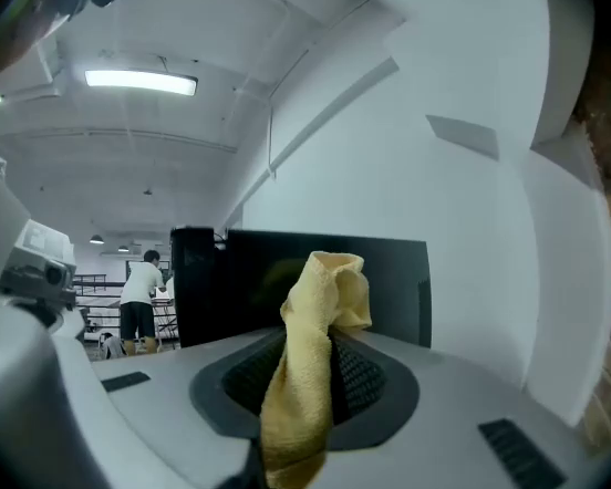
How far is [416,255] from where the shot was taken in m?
0.252

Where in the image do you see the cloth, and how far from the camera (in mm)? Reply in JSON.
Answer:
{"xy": [311, 366], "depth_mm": 88}

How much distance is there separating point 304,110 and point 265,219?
1.047 m

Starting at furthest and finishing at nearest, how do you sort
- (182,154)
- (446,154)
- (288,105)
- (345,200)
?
(182,154) > (288,105) > (345,200) > (446,154)

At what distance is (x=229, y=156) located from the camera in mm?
3145

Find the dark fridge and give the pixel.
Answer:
(282, 267)

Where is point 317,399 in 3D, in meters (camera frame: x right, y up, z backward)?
(0.007, -0.095, -0.080)

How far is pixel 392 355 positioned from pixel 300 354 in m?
0.053

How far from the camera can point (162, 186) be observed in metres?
3.568

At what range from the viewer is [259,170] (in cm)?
171.9

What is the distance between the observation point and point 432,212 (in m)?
0.496

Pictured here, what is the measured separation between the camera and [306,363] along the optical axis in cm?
8.8

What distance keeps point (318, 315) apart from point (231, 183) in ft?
10.950

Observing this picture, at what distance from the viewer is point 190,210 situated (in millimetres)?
4410

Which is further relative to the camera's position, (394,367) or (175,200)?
(175,200)

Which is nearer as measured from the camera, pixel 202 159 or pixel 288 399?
pixel 288 399

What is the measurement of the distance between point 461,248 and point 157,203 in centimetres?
619.1

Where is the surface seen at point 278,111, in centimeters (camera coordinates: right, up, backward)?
(-28.9, 141.7, -149.8)

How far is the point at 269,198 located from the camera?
5.258ft
